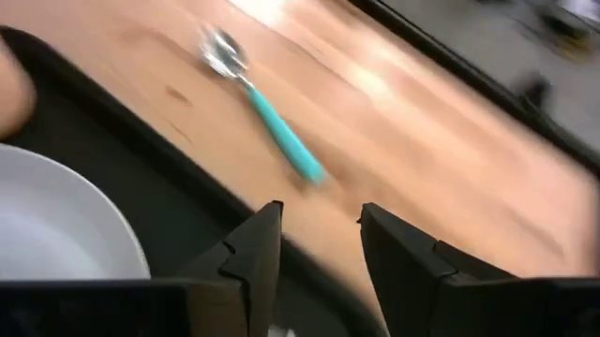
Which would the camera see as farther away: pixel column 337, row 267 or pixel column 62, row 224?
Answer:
Pixel column 337, row 267.
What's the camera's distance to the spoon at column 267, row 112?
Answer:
Approx. 305 mm.
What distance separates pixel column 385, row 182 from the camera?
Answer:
Approx. 316 mm.
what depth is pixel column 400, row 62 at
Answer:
Approx. 400 mm.
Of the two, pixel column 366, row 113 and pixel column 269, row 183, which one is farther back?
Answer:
Pixel column 366, row 113.
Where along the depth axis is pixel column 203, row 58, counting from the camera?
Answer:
Approx. 321 mm.
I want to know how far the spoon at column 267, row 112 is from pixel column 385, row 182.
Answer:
Approx. 140 mm.
